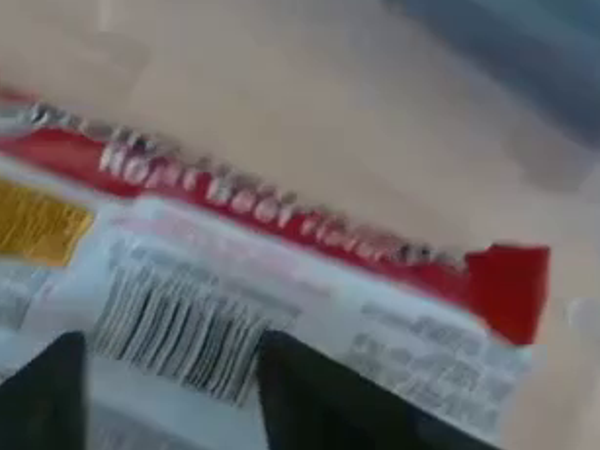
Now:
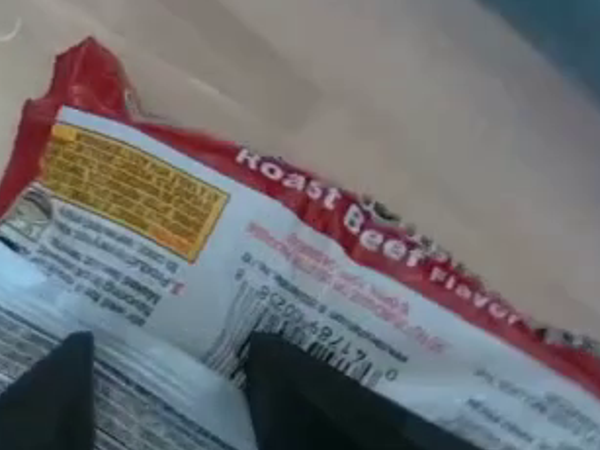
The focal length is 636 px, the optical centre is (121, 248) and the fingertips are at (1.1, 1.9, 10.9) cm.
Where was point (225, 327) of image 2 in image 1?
[105, 314]
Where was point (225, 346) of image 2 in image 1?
[106, 330]
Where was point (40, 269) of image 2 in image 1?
out of view
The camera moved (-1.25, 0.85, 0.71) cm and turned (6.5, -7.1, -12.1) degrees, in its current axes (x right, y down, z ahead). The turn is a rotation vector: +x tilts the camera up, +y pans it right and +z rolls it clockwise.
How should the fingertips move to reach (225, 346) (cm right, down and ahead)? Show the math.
In image 1: (106, 330)
Lens distortion: small
Without the rotation = (106, 330) rotated by (-6.5, 7.1, 12.1) degrees = (160, 408)
Parallax in x = 160 − 225 = -65 px
Pixels from centre = 160 − 121 = 39 px
Depth = (focal length × move right − pixels from centre × move ahead) / parallax = (636 × (-1.25) − 39 × 0.71) / (-65) = (-795 − 27.69) / (-65) = -822.69 / (-65) = 12.7 cm
Right of the camera = (x − centre x) × depth / focal length = (225 − 121) × 12.7 / 636 = 2.1 cm
Down from the camera = (y − centre y) × depth / focal length = (346 − 248) × 12.7 / 636 = 2.0 cm
From the fingertips = (right, down, depth) − fingertips = (2.1, 2.0, 12.7) − (1.1, 1.9, 10.9) = (1.0, 0.1, 1.8) cm
Would the fingertips close on that exact spot? no
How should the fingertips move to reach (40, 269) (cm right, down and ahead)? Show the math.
In image 1: out of view, so can't triangulate
Estimated depth ≈ 12.9 cm
Right of the camera = (x − centre x) × depth / focal length = (40 − 121) × 12.9 / 636 = -1.6 cm
Down from the camera = (y − centre y) × depth / focal length = (269 − 248) × 12.9 / 636 = 0.4 cm
From the fingertips = (right, down, depth) − fingertips = (-1.6, 0.4, 12.9) − (1.1, 1.9, 10.9) = (-2.7, -1.5, 2.0) cm
Would the fingertips close on that exact spot? no
